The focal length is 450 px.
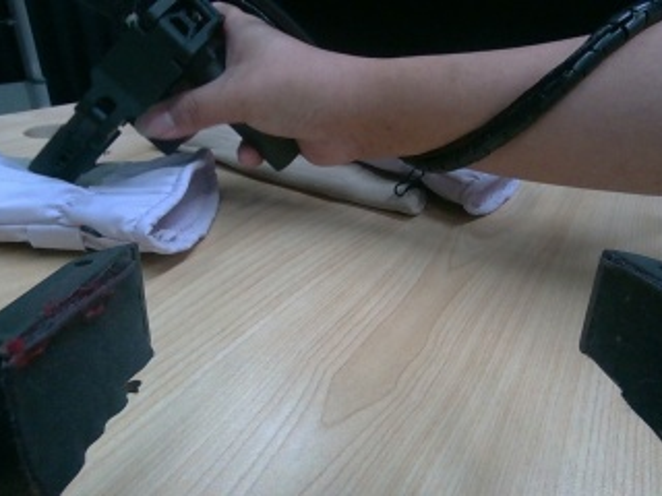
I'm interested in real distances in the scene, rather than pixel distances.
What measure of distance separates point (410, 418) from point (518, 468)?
0.123 ft

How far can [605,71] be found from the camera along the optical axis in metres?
0.201

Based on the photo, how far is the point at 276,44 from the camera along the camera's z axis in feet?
0.789

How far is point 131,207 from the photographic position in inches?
8.74

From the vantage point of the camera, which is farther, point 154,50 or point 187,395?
point 154,50

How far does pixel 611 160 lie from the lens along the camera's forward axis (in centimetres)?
21.6

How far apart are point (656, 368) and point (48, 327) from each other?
0.096 meters

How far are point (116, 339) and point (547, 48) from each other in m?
0.225

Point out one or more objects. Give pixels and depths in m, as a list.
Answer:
- glove [40,197]: 0.222 m

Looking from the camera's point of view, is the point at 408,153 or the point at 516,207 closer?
the point at 408,153

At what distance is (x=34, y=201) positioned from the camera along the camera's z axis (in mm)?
220

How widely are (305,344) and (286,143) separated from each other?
5.21 inches

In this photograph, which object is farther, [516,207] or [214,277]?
[516,207]

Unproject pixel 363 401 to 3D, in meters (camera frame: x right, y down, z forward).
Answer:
(0.012, 0.057, 0.166)

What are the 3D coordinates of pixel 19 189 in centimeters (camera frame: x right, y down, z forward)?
(-16.1, -3.0, 22.6)

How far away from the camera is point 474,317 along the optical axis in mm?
217

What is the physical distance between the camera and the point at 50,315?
0.210 feet

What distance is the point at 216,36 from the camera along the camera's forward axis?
0.243m
